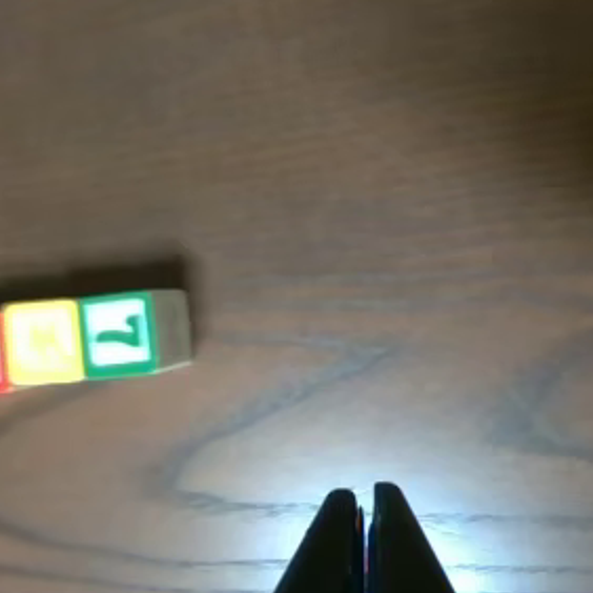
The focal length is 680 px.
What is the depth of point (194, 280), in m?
0.271
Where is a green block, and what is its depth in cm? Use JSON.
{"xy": [135, 324], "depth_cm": 24.3}
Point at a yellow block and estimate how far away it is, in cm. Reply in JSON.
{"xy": [43, 326], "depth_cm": 25.0}
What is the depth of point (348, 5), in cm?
25.9
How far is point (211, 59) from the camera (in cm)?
26.9
